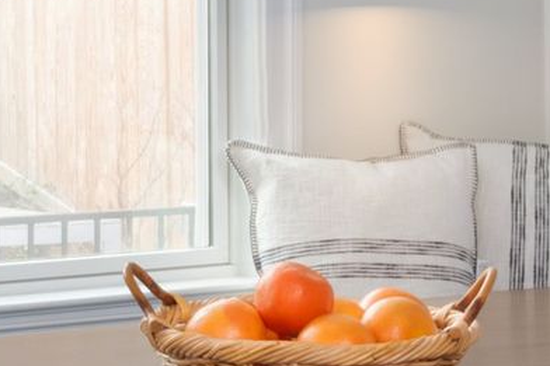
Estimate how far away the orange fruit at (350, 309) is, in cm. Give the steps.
Endpoints: (333, 304), (363, 312)
True size ~ 4.2 cm
Apparent size = sqrt((363 - 333)**2 + (312 - 304)**2) = 31 px
Focal length ~ 1580 px
Depth = focal length * true size / apparent size = 1580 * 4.2 / 31 = 214.1 cm
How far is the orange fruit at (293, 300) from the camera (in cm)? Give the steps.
Endpoints: (263, 322), (325, 278)
True size ~ 10.0 cm
Apparent size = sqrt((325 - 263)**2 + (322 - 278)**2) = 76 px
Depth = focal length * true size / apparent size = 1580 * 10.0 / 76 = 207.9 cm
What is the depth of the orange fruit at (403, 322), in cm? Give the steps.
Endpoints: (362, 323), (432, 314)
True size ~ 8.9 cm
Apparent size = sqrt((432 - 362)**2 + (323 - 314)**2) = 71 px
Depth = focal length * true size / apparent size = 1580 * 8.9 / 71 = 198.1 cm
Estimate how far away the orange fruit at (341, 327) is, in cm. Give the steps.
Endpoints: (297, 337), (374, 338)
True size ~ 9.7 cm
Apparent size = sqrt((374 - 297)**2 + (338 - 337)**2) = 77 px
Depth = focal length * true size / apparent size = 1580 * 9.7 / 77 = 199.0 cm
